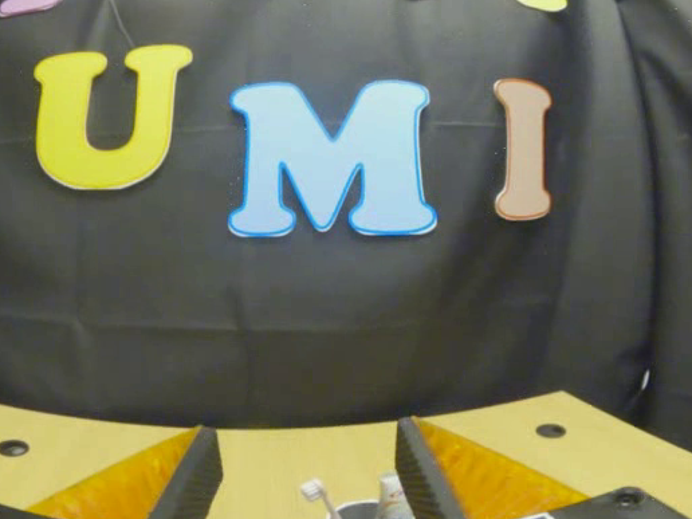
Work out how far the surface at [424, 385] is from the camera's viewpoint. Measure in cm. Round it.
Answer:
Somewhere near 73 cm.
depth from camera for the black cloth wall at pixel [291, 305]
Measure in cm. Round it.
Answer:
The depth is 68 cm.
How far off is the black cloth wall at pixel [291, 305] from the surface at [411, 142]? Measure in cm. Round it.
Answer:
About 36 cm.
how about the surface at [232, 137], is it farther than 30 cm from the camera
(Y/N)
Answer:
Y
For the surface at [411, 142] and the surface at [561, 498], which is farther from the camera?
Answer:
I think the surface at [411, 142].
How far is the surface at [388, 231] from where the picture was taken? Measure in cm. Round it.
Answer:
Maybe 68 cm.
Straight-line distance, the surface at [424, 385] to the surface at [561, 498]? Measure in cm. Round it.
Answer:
Looks like 69 cm.
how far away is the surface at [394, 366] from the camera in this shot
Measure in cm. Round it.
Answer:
About 71 cm.
